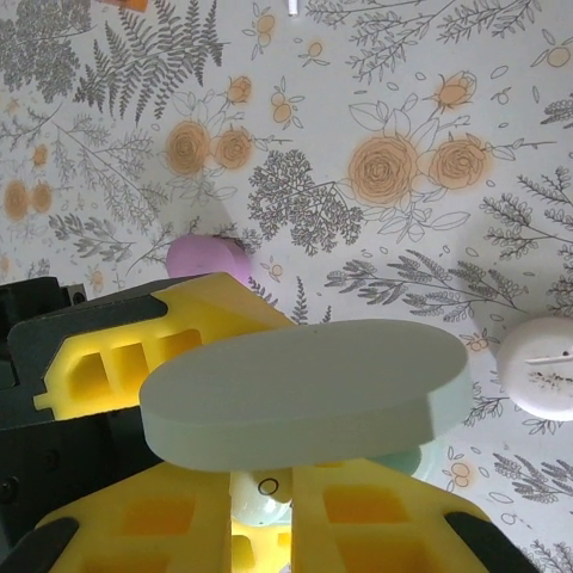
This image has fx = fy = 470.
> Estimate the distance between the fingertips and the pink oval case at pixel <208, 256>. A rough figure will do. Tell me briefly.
Around 221 mm, I'd say.
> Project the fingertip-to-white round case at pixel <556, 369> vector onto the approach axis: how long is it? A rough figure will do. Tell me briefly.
108 mm ahead.
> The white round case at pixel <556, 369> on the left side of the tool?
no
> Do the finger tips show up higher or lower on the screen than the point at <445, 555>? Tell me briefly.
The finger tips are higher in the picture.
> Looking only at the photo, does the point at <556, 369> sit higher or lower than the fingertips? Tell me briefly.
In the photo, the point at <556, 369> appears higher than the fingertips.
